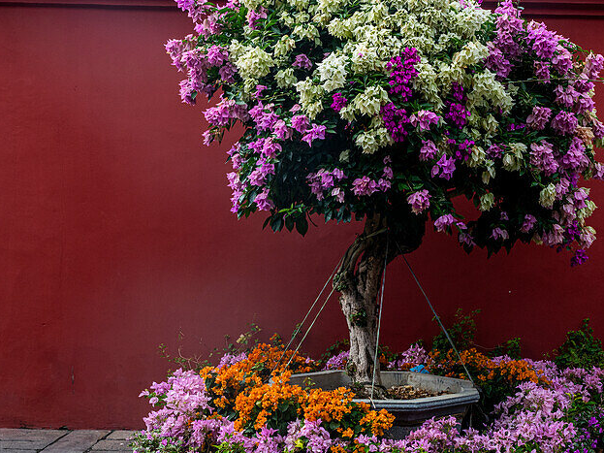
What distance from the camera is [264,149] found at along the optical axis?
12.4ft

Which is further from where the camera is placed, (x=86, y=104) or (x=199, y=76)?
(x=86, y=104)

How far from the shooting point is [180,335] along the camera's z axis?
18.8 feet

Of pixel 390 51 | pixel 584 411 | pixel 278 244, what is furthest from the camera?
pixel 278 244

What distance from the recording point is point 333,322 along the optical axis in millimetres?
5616

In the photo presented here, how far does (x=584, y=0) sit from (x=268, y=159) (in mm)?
2980

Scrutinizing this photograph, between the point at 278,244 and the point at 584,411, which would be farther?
the point at 278,244

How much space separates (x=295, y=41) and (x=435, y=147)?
93 centimetres

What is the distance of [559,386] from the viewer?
4.47 metres

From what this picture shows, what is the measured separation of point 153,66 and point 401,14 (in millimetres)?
2610

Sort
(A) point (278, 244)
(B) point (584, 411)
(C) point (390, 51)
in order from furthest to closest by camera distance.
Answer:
(A) point (278, 244), (B) point (584, 411), (C) point (390, 51)

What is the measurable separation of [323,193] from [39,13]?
319cm

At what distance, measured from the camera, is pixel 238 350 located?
5687mm

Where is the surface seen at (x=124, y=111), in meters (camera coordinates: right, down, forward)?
(-1.29, -0.85, 5.83)

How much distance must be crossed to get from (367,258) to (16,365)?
2.92m

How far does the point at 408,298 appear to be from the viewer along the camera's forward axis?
5.55 m

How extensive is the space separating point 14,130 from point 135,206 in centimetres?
105

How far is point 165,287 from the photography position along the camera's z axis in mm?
5753

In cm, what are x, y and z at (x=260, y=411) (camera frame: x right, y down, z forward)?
(-21, 96, 398)

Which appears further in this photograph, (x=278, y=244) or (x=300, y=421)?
(x=278, y=244)

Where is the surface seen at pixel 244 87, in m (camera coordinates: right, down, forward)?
(-0.28, -0.70, 3.91)

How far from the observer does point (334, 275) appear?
4523mm

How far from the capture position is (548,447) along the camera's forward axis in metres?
3.71
